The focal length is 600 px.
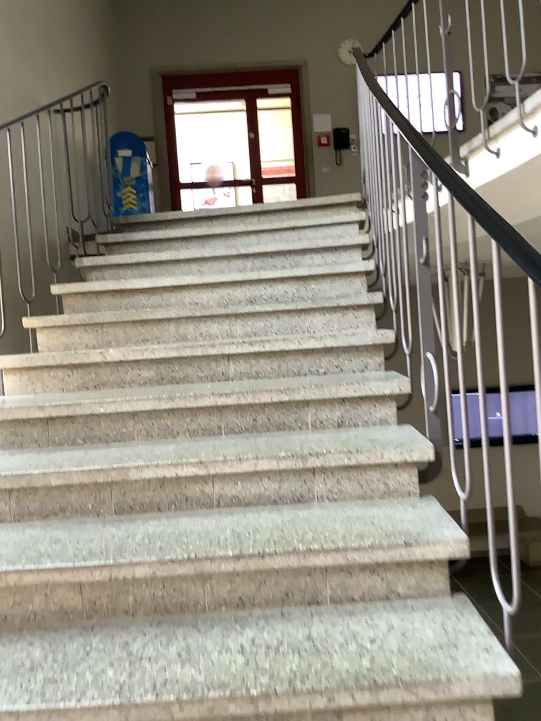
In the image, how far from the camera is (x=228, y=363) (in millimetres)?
2398

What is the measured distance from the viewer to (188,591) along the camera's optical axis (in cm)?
148

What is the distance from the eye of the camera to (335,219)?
3480 millimetres

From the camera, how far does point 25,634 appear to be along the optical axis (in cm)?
143

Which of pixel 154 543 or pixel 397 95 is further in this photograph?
pixel 397 95

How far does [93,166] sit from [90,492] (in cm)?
285

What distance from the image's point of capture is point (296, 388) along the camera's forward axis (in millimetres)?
2209

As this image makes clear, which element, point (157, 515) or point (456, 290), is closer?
point (456, 290)

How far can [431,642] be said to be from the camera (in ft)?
4.21

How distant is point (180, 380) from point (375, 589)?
1.11 m

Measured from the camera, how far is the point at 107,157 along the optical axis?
4.04 meters

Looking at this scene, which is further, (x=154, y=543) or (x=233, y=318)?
(x=233, y=318)

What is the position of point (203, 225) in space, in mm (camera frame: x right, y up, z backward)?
(-404, 775, -3648)

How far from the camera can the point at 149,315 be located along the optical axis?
2.76m

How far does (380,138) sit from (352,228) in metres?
0.74

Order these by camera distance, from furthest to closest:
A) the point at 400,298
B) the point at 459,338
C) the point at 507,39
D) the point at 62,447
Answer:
the point at 507,39 → the point at 400,298 → the point at 62,447 → the point at 459,338

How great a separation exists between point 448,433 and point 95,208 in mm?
3145

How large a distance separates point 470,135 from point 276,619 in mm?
2259

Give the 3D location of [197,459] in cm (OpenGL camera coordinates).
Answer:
(-22, -32, -182)

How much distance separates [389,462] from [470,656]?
60 centimetres

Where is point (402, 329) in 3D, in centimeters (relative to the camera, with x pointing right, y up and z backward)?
(48, 8, -214)

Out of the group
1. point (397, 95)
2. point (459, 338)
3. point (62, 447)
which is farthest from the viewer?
point (397, 95)

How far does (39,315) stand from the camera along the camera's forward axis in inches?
118
